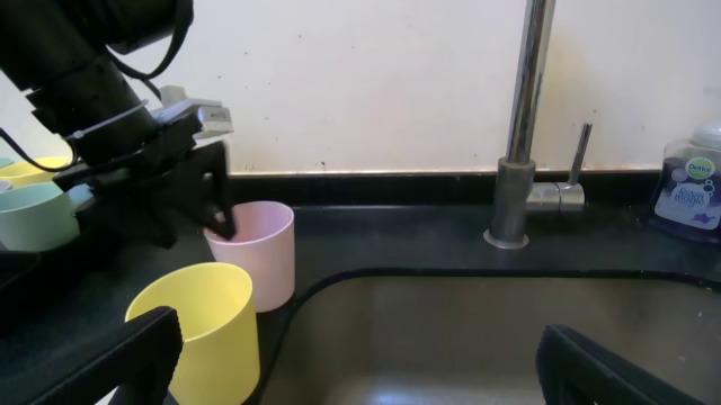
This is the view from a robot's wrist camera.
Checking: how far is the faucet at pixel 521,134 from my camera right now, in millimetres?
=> The faucet at pixel 521,134 sits about 387 millimetres away.
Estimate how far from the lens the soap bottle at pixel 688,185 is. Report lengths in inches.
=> Maybe 16.6 inches.
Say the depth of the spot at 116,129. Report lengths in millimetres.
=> Close to 240 millimetres.
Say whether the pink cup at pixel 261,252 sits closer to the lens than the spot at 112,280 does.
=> Yes.
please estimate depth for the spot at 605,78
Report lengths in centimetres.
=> It's 45.2 centimetres away.
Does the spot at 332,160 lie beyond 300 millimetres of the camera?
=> Yes.
